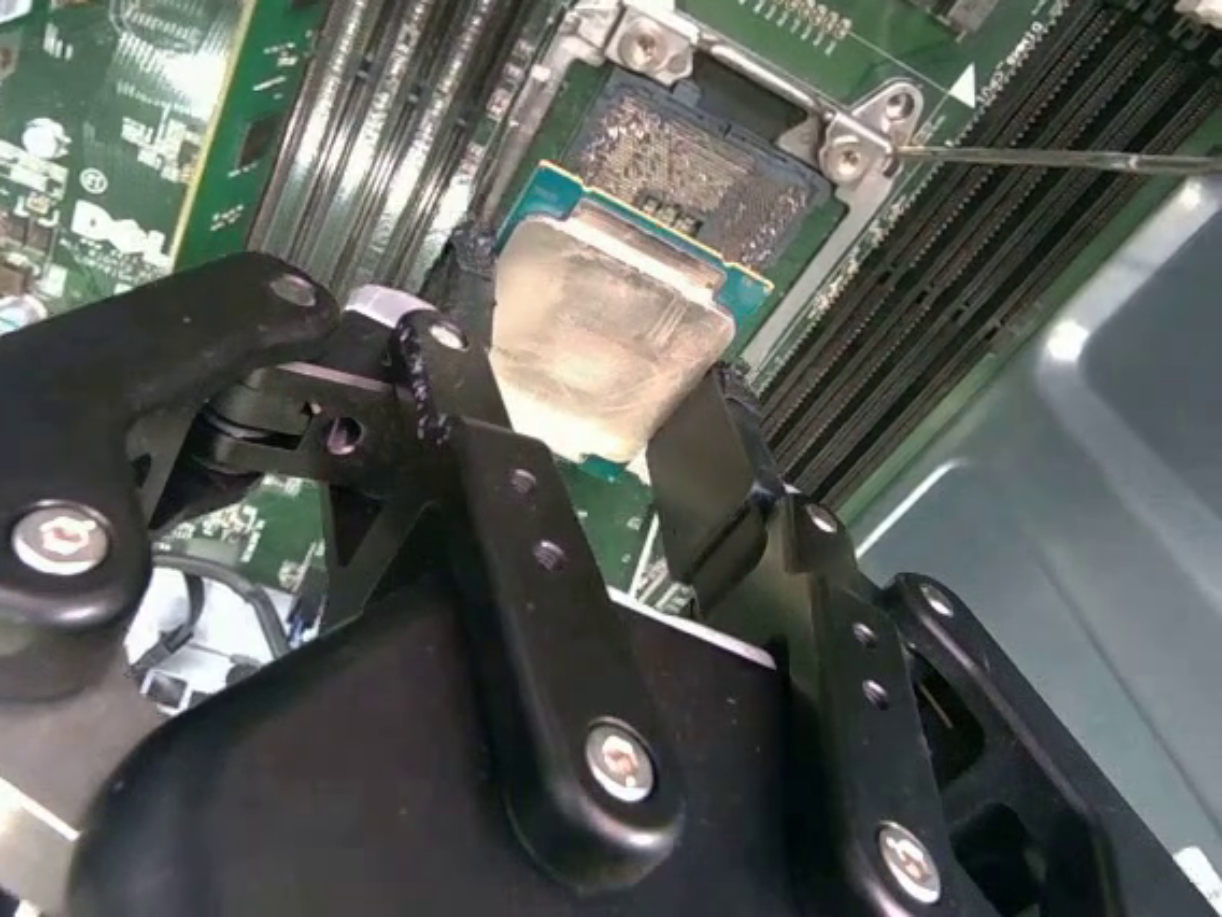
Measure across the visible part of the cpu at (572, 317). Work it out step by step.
Physical size ≈ 4.1 cm
Edge pixels: (494, 275), (694, 384)
Size in pixels = √((694 - 494)² + (384 - 275)²) = 228 px
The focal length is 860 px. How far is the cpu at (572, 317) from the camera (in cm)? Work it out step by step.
Distance from the camera = focal length × physical size / size in pixels = 860 × 4.1 / 228 = 15.5 cm
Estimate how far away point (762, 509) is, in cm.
12.5
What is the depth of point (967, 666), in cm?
10.2
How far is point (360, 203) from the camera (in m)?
0.176
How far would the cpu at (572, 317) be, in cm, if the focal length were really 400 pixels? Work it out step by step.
Distance from the camera = focal length × physical size / size in pixels = 400 × 4.1 / 228 = 7.2 cm
